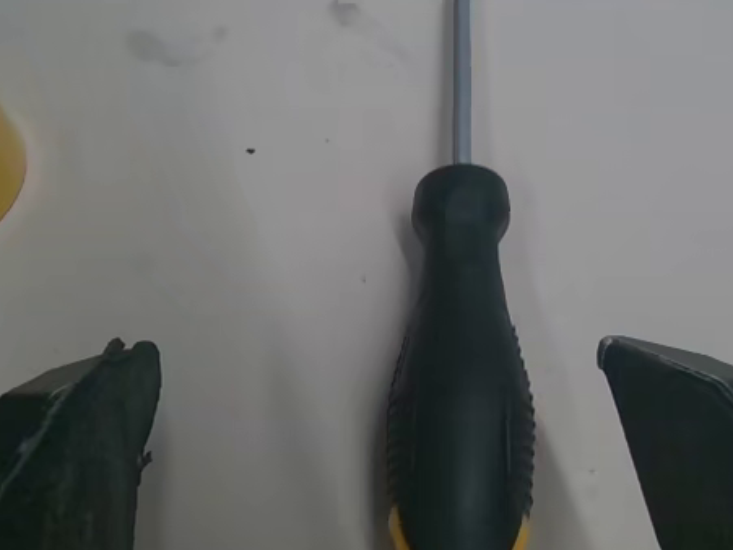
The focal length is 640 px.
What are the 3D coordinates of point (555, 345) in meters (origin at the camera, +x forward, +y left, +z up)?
(0.132, -0.038, -0.014)

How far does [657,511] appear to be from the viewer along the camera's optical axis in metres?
0.09

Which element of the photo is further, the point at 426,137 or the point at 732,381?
the point at 426,137

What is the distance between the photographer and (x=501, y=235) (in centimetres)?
12.6

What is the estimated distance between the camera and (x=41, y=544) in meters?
0.06

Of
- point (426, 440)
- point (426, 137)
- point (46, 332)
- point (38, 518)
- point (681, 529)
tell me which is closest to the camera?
point (38, 518)

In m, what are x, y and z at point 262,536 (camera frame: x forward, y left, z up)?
(0.112, 0.019, -0.046)

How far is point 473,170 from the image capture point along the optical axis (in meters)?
0.13

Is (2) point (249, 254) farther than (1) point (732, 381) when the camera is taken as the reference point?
Yes

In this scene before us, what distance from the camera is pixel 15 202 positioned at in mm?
140

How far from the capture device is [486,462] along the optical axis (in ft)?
0.33

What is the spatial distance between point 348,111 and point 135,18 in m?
0.06

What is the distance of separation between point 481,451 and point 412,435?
11mm

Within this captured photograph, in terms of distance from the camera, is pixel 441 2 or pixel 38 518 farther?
pixel 441 2

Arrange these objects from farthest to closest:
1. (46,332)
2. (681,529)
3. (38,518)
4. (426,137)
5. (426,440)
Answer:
(426,137), (46,332), (426,440), (681,529), (38,518)

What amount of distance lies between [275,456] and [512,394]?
1.76 inches

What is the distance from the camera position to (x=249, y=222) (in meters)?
0.14

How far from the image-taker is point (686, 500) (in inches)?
3.08

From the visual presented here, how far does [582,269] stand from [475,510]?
0.06m

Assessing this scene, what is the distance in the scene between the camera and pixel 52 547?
2.39 inches

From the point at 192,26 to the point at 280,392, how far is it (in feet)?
0.33

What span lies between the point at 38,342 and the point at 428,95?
4.12 inches

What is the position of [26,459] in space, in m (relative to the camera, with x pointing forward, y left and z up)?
(0.059, 0.032, -0.018)
